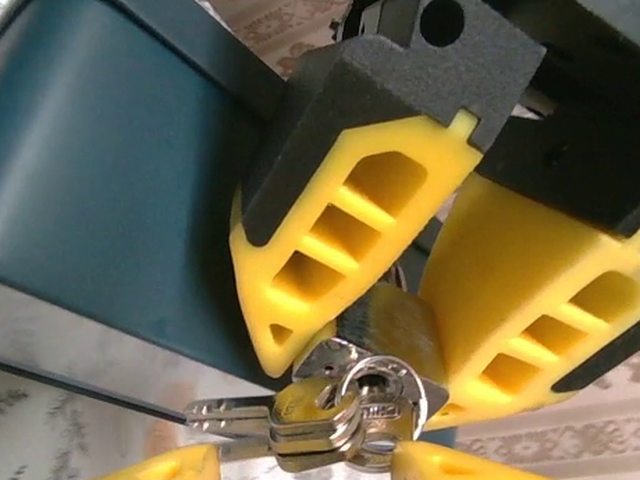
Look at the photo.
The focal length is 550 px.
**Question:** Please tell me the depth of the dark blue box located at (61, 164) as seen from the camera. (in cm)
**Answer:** Looks like 9.1cm.

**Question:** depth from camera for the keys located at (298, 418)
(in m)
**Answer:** Roughly 0.099m.

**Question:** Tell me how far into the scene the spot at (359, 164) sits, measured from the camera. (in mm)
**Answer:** Roughly 91mm from the viewpoint.

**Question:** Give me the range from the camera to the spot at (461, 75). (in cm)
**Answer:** It's about 7.5cm away.

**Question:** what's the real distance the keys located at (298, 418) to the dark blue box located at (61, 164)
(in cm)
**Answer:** Around 6.1cm, point to point.

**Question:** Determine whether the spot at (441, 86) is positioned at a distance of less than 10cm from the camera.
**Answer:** yes

